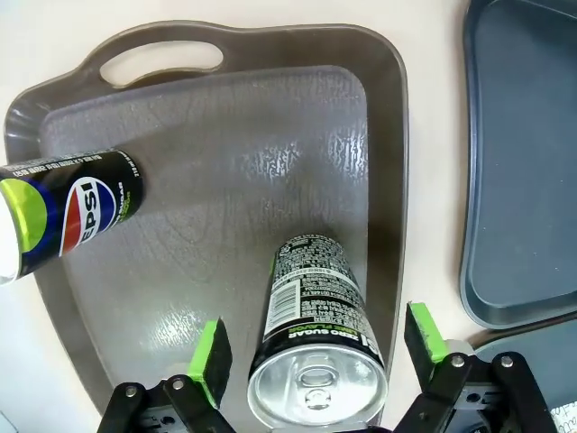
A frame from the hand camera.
Does the camera see the spot at x=183, y=399 from a shorter distance than the spot at x=303, y=128? Yes
Find the distance between the spot at x=253, y=77 and the camera. Answer in a sentence. The camera sees the spot at x=253, y=77 at a depth of 7.2 inches.
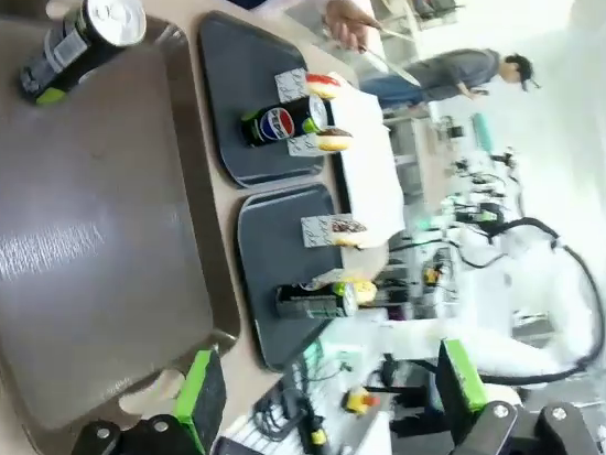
Does the camera see the spot at x=247, y=310 from a shorter distance than the spot at x=437, y=348? Yes
Find the distance between the spot at x=417, y=272 and the camera. Answer in a sentence. The camera sees the spot at x=417, y=272 at a depth of 102.5 inches.
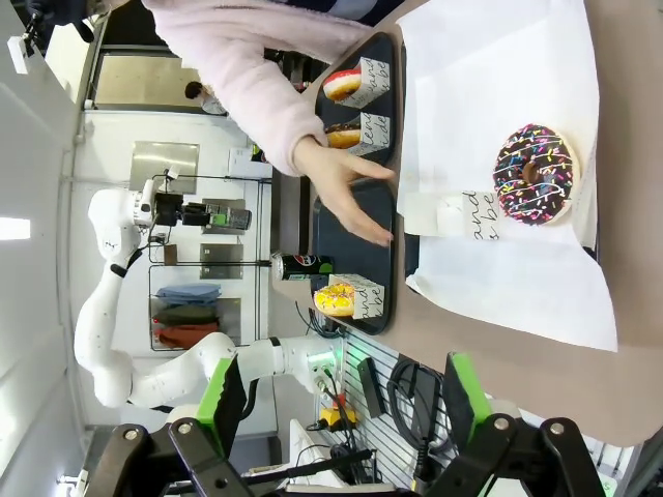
Does the camera see the spot at x=149, y=262 from a shorter distance than the spot at x=415, y=466? No
Find the distance between the spot at x=609, y=202 and the camera. Answer in a sentence. The camera sees the spot at x=609, y=202 at a depth of 10.6 inches.
